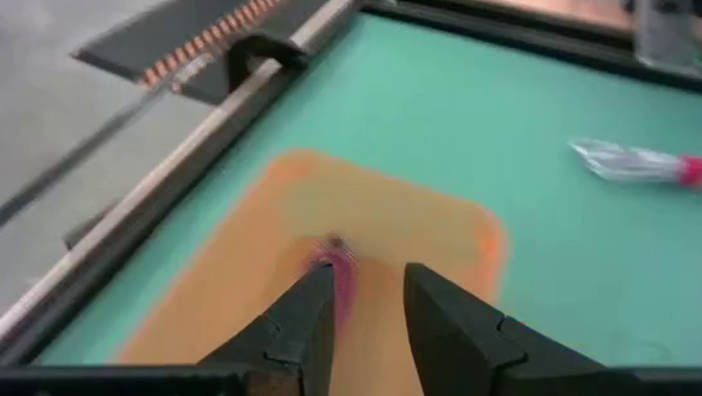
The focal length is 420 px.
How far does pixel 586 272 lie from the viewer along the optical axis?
0.265 m

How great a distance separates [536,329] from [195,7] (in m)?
2.383

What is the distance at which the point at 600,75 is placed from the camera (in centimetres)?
40.2

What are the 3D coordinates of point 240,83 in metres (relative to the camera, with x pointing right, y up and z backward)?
(-0.103, 0.106, -0.384)

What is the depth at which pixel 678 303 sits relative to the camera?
0.253 meters

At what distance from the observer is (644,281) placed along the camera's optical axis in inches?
10.30

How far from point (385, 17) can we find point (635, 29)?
257mm

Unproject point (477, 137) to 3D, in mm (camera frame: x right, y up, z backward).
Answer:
(101, 49, -341)

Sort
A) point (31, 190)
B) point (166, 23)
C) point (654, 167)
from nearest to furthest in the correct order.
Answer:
1. point (654, 167)
2. point (31, 190)
3. point (166, 23)

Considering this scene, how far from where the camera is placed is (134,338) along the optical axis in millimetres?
216

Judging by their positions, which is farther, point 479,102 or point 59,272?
point 479,102

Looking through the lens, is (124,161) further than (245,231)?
Yes

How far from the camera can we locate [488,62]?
409 mm

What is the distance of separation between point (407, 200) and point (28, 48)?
2.407 m

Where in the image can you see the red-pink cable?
[339,271]

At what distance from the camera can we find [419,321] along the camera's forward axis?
0.302ft

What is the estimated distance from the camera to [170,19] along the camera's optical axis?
2076 millimetres

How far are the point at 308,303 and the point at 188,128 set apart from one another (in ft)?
5.404
